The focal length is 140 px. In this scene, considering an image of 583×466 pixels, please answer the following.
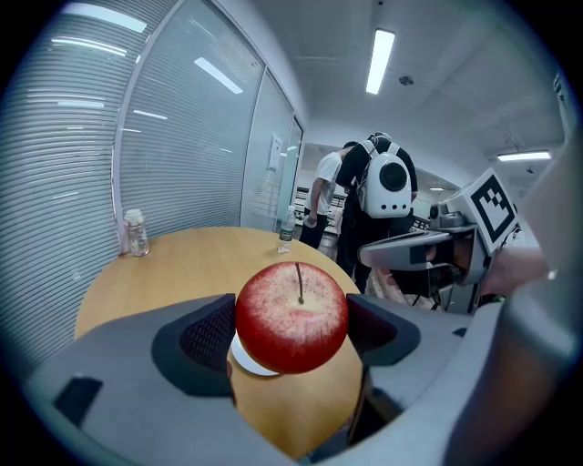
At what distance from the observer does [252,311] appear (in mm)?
60

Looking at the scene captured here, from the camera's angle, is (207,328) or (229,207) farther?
(229,207)

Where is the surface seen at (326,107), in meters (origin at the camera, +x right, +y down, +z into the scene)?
(0.867, -3.108, 2.701)

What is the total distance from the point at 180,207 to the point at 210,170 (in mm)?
362

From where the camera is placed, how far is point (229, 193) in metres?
1.191

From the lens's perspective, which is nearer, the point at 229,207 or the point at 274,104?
the point at 229,207

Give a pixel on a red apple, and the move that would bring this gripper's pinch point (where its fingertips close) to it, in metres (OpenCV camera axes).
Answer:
(291,318), offset (-0.008, -0.014, -0.054)

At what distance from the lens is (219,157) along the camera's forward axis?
3.085ft

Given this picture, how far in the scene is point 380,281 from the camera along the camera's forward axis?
5.857 ft

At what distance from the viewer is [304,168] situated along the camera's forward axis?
3512mm

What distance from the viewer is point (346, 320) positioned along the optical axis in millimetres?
64

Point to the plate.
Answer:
(250, 362)

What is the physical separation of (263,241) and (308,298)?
692mm

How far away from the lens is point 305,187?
364.4 cm

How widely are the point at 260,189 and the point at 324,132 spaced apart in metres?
2.561

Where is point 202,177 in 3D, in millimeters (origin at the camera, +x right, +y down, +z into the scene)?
(-646, -394, 854)

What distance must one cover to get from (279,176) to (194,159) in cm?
165.7

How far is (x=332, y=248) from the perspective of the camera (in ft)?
9.265

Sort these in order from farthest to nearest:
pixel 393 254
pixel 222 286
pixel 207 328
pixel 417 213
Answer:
pixel 417 213
pixel 222 286
pixel 393 254
pixel 207 328
